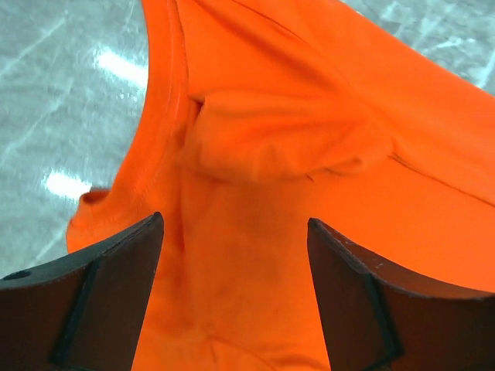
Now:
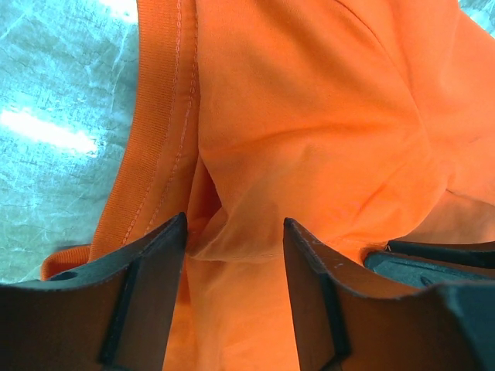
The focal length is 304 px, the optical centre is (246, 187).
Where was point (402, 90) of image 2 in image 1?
[338, 86]
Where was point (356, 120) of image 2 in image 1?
[307, 108]
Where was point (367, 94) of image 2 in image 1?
[312, 89]
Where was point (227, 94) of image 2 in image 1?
[213, 88]
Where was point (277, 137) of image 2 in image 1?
[248, 117]
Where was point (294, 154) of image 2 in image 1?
[260, 127]
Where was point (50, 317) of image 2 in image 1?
on the gripper
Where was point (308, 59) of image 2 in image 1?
[266, 66]
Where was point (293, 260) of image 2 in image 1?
on the gripper
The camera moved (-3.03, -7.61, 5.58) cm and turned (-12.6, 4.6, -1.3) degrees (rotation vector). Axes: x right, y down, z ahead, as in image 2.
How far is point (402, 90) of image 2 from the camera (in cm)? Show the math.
Match in image 1: (338, 86)
Lens distortion: small
Without the rotation = (338, 86) rotated by (12.6, -4.6, 1.3) degrees = (323, 10)
Shift in y = 10 - 90 = -80 px
Pixels from centre = 10 - 187 = -177 px
Depth = (focal length · move down - pixels from centre · move ahead) / shift = (304 · (-7.61) - (-177) · 5.58) / (-80) = (-2313.44 - (-987.66)) / (-80) = -1325.78 / (-80) = 16.6 cm
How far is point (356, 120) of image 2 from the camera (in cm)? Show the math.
Match in image 1: (307, 108)
Lens distortion: small
Without the rotation = (307, 108) rotated by (12.6, -4.6, 1.3) degrees = (289, 34)
Shift in y = 34 - 120 = -86 px
Pixels from centre = 34 - 187 = -153 px
Depth = (focal length · move down - pixels from centre · move ahead) / shift = (304 · (-7.61) - (-153) · 5.58) / (-86) = (-2313.44 - (-853.74)) / (-86) = -1459.7 / (-86) = 17.0 cm
